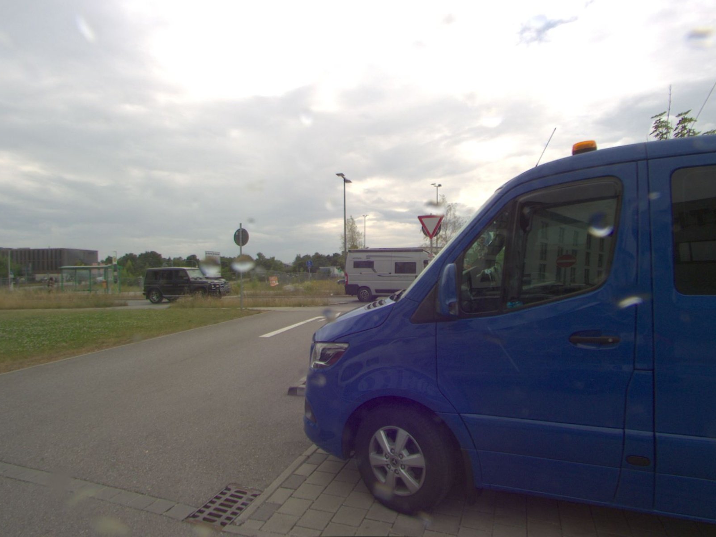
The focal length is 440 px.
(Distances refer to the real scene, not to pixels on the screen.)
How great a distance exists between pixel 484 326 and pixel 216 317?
12.1 m

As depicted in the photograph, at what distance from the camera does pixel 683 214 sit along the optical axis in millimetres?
2250

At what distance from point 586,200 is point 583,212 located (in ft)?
0.22

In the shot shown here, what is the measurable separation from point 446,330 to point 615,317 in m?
0.91

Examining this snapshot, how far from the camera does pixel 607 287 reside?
7.73 feet

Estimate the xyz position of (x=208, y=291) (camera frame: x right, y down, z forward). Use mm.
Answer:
(-7302, 1072, 21463)

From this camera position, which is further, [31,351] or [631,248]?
[31,351]

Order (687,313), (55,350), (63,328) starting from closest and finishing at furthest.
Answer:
1. (687,313)
2. (55,350)
3. (63,328)

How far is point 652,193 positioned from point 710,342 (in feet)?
2.55

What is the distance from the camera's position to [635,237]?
2.33 meters

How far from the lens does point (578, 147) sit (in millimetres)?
2649

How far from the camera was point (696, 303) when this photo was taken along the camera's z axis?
220cm

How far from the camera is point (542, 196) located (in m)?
2.56

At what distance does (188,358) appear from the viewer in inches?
297

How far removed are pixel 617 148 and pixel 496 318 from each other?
113cm

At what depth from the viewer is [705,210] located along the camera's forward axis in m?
2.18

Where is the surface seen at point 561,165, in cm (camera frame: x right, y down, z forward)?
(118, -57, 255)

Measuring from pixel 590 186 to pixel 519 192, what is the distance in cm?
38

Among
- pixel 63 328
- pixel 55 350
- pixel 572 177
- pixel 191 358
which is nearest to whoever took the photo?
pixel 572 177

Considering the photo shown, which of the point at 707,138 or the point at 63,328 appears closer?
the point at 707,138

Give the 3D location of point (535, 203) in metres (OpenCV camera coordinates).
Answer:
(1.04, -0.37, 2.57)

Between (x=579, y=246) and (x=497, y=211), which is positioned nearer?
(x=579, y=246)

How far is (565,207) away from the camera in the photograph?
249cm
